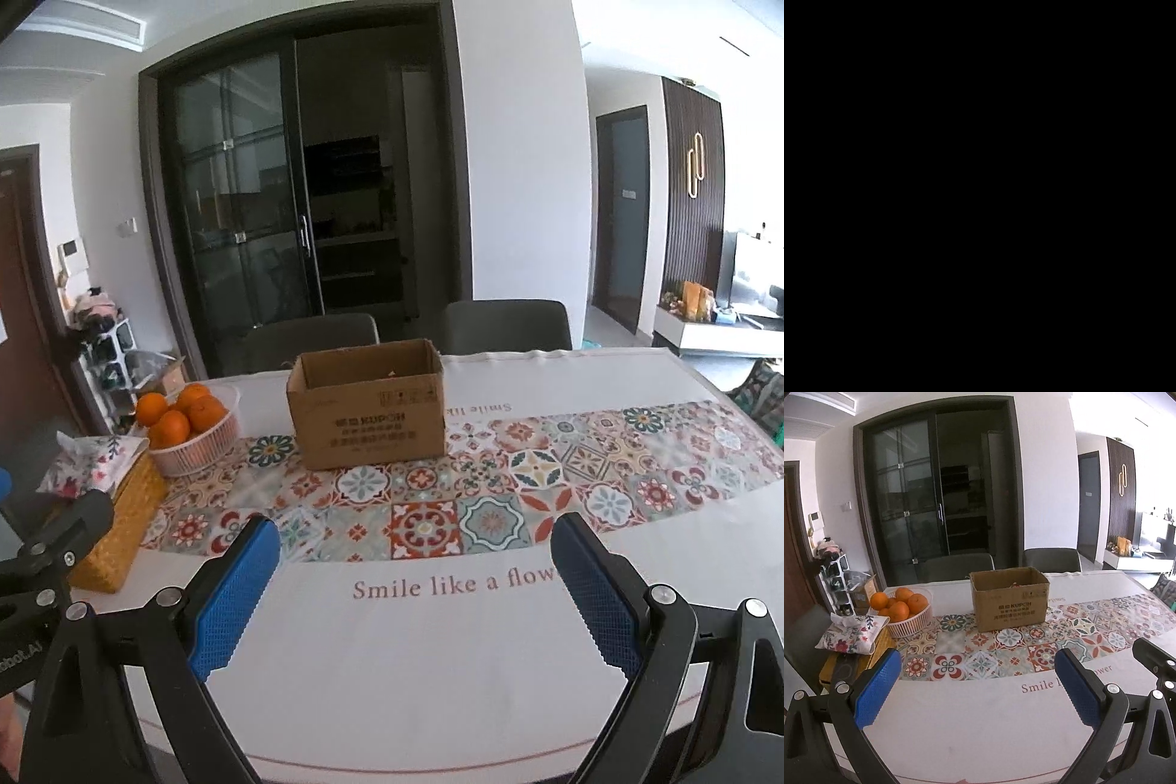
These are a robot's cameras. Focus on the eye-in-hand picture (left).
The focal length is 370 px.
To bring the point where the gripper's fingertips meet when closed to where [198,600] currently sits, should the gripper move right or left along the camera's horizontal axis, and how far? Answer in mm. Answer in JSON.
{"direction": "left", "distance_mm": 57}

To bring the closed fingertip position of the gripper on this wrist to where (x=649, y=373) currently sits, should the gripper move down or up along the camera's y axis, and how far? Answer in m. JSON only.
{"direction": "up", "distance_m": 0.100}

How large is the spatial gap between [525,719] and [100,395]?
93.38 inches

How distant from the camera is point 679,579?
1.044 ft

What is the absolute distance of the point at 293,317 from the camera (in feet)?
6.065

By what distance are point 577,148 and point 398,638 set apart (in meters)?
1.862

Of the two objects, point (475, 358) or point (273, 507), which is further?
point (475, 358)

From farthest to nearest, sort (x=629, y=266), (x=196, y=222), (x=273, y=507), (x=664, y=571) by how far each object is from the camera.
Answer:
(x=629, y=266), (x=196, y=222), (x=273, y=507), (x=664, y=571)

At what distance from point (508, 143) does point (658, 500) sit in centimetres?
152.0

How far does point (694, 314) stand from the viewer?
201.4 centimetres

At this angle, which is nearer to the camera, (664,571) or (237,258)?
(664,571)

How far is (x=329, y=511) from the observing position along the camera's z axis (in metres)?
0.516

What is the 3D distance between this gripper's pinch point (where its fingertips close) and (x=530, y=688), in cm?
30.9

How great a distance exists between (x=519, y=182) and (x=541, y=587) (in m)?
1.592

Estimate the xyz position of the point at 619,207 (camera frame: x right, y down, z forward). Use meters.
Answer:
(2.348, -2.011, 3.041)

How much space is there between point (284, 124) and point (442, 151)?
758 millimetres

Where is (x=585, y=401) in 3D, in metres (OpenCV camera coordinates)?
(0.400, 0.015, 0.693)

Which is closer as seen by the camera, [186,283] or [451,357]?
[451,357]

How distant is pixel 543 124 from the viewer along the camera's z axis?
123.4cm

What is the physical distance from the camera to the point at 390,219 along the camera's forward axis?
335.8 centimetres

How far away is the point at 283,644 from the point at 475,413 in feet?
1.697

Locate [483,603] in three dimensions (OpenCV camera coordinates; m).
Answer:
(0.101, 0.239, 0.362)

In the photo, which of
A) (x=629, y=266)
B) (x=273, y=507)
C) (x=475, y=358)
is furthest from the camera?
(x=629, y=266)

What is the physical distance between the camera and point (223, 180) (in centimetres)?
148.2

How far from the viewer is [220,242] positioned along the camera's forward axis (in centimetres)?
164.6

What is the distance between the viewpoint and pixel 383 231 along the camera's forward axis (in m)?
3.321

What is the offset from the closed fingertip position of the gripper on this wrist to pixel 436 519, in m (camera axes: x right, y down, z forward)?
(0.051, 0.129, 0.355)
